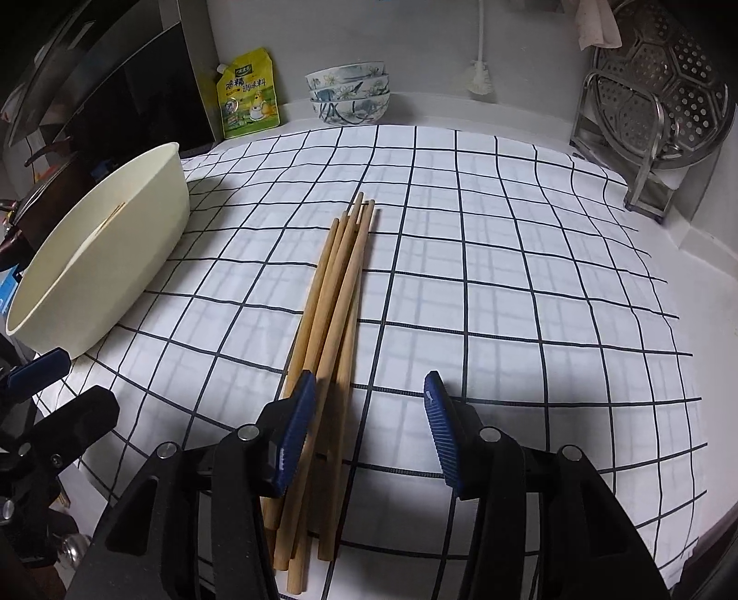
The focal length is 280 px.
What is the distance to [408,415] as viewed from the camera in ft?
0.42

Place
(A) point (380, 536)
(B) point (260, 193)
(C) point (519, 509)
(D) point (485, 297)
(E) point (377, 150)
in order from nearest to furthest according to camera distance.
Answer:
(C) point (519, 509), (A) point (380, 536), (D) point (485, 297), (B) point (260, 193), (E) point (377, 150)

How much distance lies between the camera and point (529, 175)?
0.830 ft

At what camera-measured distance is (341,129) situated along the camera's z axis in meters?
0.31

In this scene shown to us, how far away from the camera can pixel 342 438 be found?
0.12 meters

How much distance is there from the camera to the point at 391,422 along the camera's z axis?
128 millimetres

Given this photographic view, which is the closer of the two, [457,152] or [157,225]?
[157,225]

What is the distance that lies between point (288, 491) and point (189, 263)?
0.20 m

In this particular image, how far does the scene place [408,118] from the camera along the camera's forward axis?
0.39 m

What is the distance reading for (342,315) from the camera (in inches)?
6.29

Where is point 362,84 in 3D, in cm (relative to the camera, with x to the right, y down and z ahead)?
(-1.0, -29.7, 27.7)

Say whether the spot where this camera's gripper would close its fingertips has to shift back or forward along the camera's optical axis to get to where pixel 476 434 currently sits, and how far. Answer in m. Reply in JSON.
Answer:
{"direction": "back", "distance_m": 0.052}

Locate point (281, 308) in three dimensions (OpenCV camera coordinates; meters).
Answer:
(-0.056, -0.004, 0.172)

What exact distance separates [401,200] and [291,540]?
25.1 centimetres

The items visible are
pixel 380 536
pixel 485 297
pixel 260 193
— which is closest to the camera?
pixel 380 536

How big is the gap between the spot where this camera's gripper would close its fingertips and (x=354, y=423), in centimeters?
1.8

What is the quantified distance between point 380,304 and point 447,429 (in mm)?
98

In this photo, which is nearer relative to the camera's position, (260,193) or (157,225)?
(157,225)

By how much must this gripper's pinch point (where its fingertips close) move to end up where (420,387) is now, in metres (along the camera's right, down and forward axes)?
(0.024, 0.000, 0.008)

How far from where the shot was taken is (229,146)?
1.321 feet

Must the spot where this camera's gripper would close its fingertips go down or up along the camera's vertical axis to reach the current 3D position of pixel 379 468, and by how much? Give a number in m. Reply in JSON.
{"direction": "down", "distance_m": 0.033}

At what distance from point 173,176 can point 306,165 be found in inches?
5.94

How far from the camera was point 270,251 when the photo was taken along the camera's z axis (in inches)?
8.10

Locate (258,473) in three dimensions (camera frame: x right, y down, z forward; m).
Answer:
(-0.030, 0.043, 0.064)

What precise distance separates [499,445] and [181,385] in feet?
0.56

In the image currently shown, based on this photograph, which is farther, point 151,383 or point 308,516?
point 151,383
